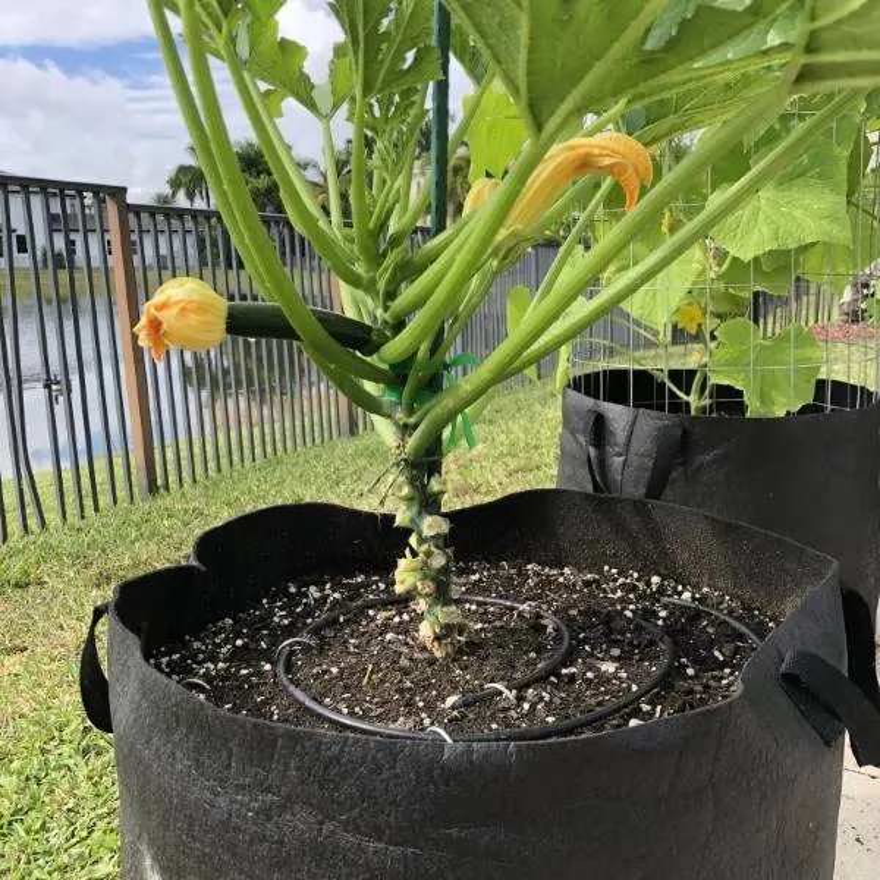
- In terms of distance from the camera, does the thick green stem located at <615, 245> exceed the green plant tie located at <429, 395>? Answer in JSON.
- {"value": false}
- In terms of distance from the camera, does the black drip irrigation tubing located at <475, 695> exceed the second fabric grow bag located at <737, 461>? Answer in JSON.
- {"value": false}
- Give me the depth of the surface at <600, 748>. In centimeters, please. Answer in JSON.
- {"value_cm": 76.2}
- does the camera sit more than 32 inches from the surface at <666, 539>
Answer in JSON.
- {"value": true}
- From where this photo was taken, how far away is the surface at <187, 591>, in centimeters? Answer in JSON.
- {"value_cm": 104.7}
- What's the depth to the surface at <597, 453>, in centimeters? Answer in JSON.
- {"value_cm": 147.5}
